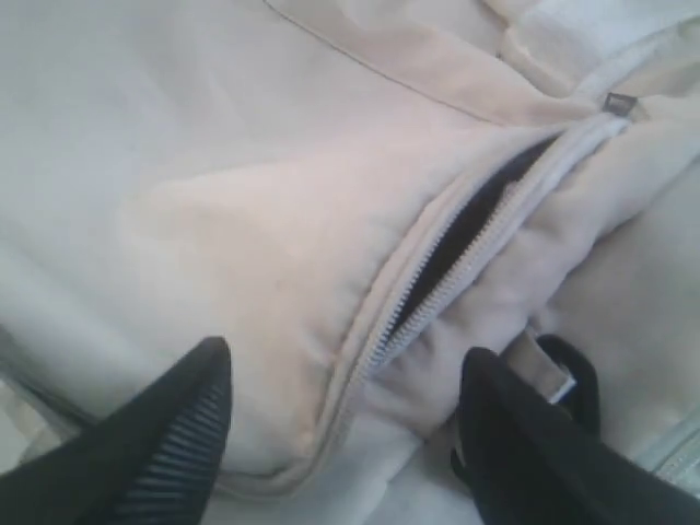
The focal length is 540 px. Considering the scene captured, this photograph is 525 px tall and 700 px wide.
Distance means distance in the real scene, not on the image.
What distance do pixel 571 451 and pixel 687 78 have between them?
0.233m

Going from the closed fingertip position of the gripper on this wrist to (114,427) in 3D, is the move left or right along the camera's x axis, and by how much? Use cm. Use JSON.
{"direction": "left", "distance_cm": 3.4}

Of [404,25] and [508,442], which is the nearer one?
[508,442]

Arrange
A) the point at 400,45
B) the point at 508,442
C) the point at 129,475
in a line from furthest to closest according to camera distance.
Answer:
the point at 400,45
the point at 508,442
the point at 129,475

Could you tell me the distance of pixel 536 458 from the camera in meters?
0.079

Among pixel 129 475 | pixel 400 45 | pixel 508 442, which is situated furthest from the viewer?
pixel 400 45

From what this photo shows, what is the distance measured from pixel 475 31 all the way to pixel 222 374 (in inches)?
8.90

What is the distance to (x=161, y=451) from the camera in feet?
0.253

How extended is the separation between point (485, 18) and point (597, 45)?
0.055 meters

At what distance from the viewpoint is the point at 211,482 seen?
10.7 centimetres

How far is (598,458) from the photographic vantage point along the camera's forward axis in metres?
0.078

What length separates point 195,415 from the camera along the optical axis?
9.3 centimetres

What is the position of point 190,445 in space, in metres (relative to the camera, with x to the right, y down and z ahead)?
(-0.027, 0.035, 0.092)

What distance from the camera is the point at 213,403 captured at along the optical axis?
0.103 metres

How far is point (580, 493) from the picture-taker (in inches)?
2.68

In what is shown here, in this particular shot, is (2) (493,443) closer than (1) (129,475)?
No

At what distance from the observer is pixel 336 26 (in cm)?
27.1

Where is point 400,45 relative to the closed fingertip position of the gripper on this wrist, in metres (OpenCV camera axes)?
(0.026, -0.127, 0.146)

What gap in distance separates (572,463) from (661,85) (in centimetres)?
22.9

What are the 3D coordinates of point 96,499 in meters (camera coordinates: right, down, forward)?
(-0.028, 0.029, 0.060)

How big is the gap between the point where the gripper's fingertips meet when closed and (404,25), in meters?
0.203

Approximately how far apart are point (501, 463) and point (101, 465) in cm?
6.3

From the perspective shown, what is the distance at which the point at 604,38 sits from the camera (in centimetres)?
25.5

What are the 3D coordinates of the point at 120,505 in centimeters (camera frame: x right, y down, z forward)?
(-2.6, 3.1, 6.3)

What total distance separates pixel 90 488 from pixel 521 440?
2.42 inches

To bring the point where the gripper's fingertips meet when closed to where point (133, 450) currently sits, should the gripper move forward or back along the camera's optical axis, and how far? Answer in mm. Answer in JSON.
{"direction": "back", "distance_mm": 47}

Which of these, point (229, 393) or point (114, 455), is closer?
point (114, 455)
